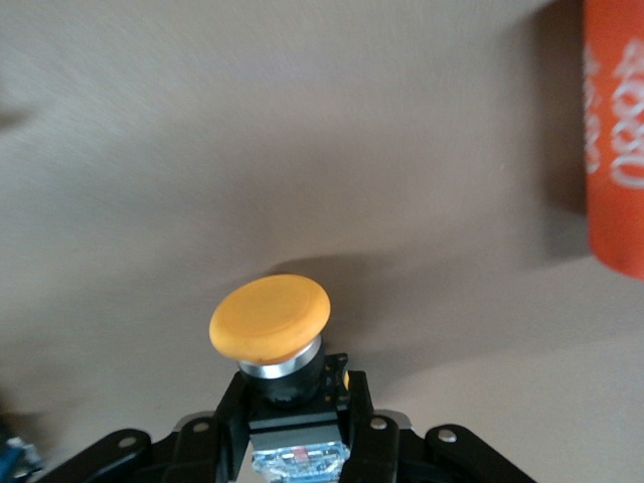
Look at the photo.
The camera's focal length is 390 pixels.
Operator: What's the depth to the orange cylinder located at (615, 141)?
Robot: ~10.3 cm
Operator: What's the distance to the yellow-capped button from the camera position?
Robot: ~12.2 cm
